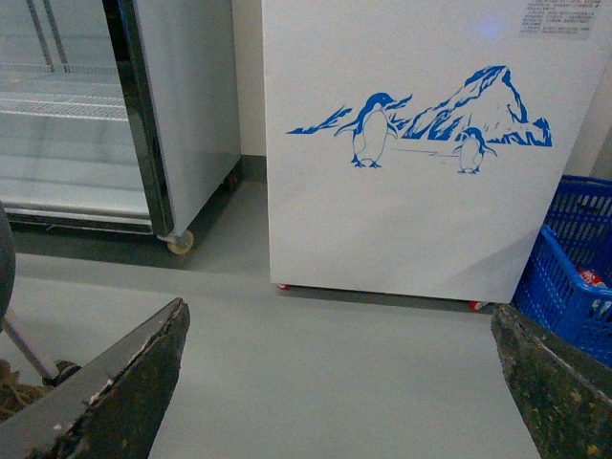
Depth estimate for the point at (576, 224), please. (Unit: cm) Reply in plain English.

From where the picture was taken, the point at (576, 224) is about 85.6cm away.

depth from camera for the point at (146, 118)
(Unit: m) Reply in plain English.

Along the camera's viewing axis, the point at (146, 118) is 0.721m out.

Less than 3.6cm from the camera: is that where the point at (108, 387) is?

No.

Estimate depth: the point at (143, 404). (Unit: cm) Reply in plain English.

The distance between the lens and the point at (143, 404) is 7.8cm.

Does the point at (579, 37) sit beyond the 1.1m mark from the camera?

No.

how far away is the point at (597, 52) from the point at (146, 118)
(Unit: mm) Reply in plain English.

Straight-line distance, the point at (146, 118) to the point at (597, 52): 743mm.

